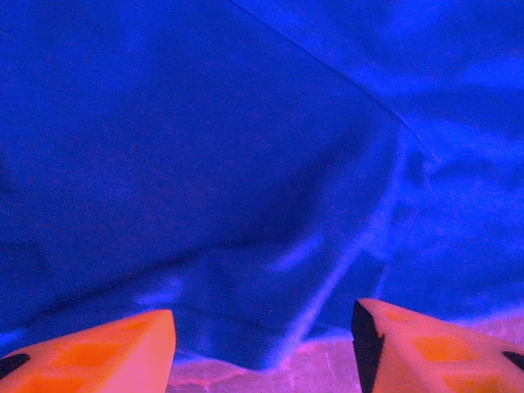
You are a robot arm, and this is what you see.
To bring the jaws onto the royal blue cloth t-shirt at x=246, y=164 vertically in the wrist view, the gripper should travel 0.026 m up.
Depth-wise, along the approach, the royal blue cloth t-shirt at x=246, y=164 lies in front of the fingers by 0.058 m.
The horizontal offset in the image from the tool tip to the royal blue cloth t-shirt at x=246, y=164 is 0.007 m left.
